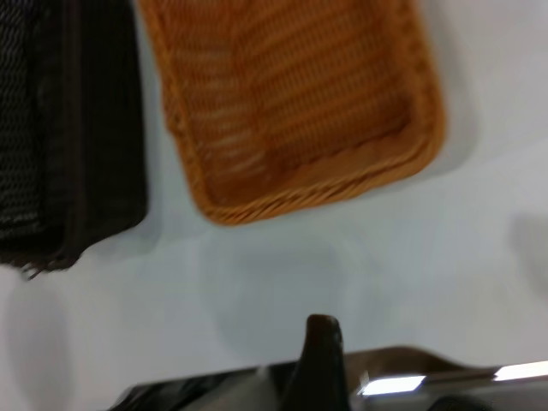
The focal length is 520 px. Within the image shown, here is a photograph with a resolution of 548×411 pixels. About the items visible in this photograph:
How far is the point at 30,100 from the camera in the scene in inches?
24.08

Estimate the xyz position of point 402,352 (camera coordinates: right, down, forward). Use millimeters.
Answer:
(105, 114, 417)

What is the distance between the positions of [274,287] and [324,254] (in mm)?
61

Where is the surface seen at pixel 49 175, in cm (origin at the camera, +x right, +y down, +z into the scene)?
(-26.0, -4.1, 61.9)

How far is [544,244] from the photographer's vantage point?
0.359m

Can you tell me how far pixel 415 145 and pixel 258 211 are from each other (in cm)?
13.0

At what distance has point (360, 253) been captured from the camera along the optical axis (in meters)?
0.429

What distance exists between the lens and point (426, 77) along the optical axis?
1.093 ft

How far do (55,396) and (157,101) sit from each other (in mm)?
392

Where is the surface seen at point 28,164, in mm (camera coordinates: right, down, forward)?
(-280, -53, 612)

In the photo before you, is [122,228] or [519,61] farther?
[122,228]

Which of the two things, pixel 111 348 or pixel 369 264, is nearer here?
pixel 369 264

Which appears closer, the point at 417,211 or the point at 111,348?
the point at 417,211

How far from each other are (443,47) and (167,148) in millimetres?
278

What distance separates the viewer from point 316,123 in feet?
1.439

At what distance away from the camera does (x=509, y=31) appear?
366 mm

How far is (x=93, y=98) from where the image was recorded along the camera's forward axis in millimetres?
466

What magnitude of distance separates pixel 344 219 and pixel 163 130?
21.6 cm

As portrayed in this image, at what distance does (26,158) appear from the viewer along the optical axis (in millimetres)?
609

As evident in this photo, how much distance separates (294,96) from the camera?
0.448m

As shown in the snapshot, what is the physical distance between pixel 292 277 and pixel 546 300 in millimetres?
199
